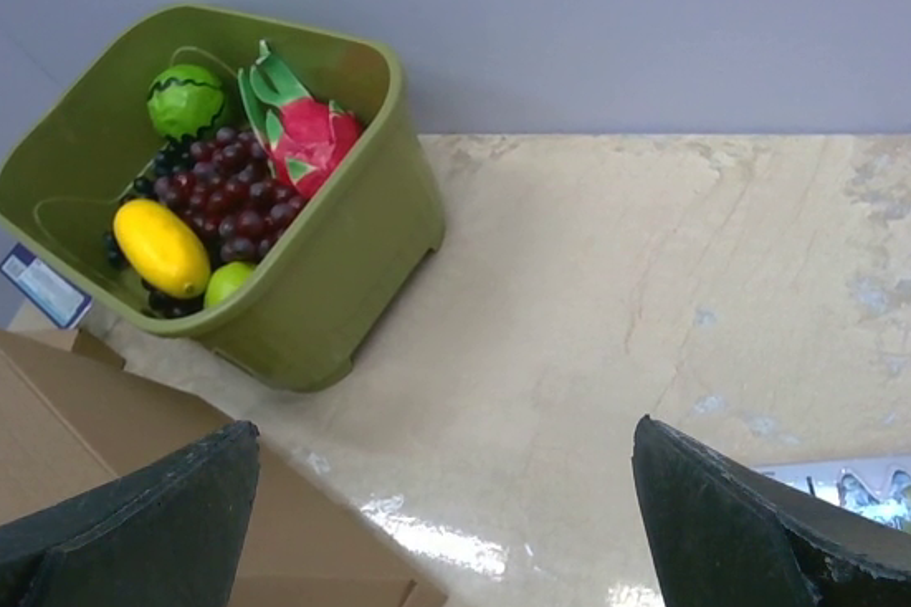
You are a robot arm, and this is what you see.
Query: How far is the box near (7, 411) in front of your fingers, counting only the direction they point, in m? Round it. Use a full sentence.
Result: The approach-axis offset between the TCP and the box near (7, 411) is 0.09 metres.
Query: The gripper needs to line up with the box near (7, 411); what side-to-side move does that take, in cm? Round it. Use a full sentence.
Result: The side-to-side move that centers the gripper on the box near (7, 411) is 21 centimetres to the left.
